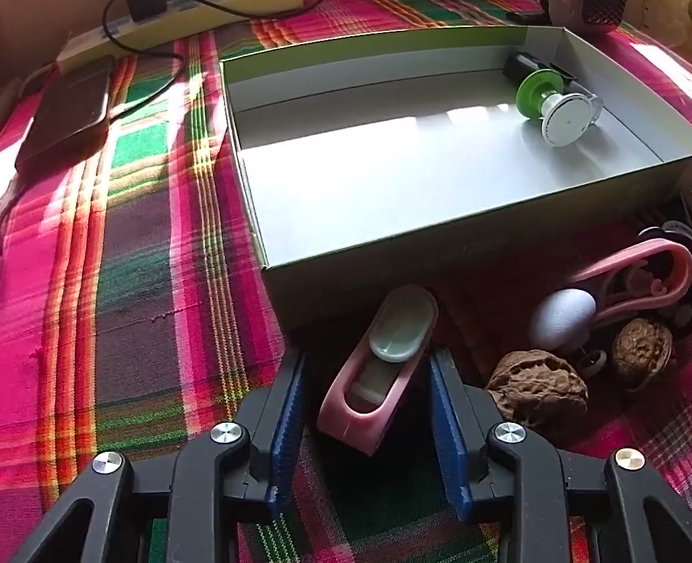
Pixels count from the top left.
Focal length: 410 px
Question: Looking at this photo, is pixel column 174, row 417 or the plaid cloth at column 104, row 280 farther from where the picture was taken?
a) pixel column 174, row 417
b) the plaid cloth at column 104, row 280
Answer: b)

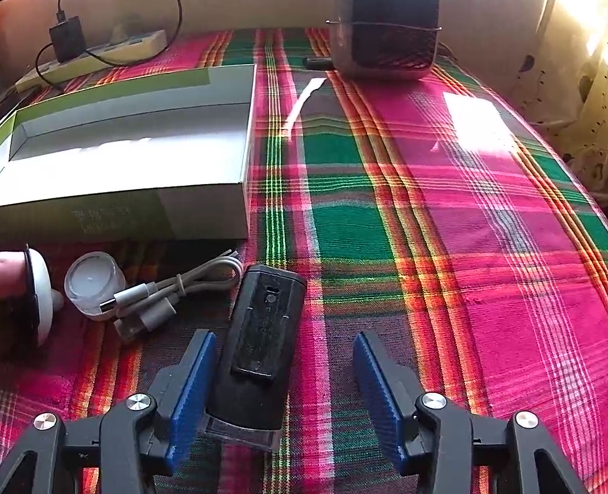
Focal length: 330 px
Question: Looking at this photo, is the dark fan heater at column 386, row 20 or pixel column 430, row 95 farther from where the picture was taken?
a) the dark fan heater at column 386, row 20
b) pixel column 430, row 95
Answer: b)

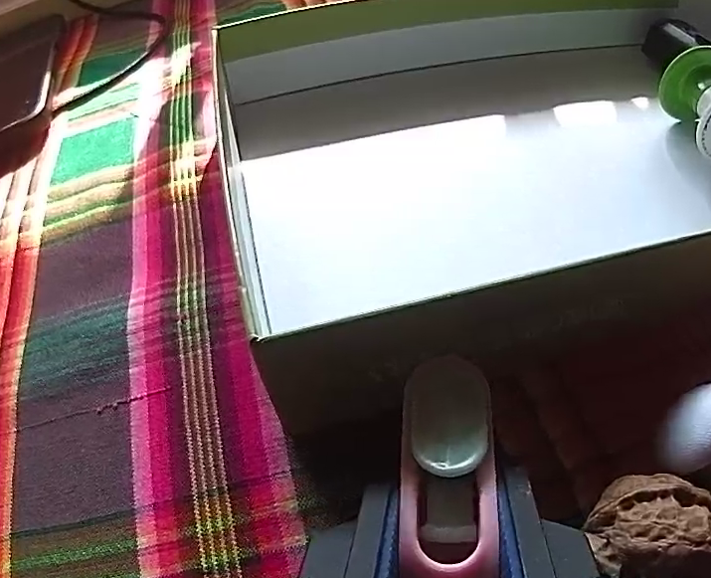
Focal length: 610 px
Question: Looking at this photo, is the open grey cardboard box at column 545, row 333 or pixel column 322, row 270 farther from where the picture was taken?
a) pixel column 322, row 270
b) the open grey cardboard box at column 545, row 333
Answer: a)

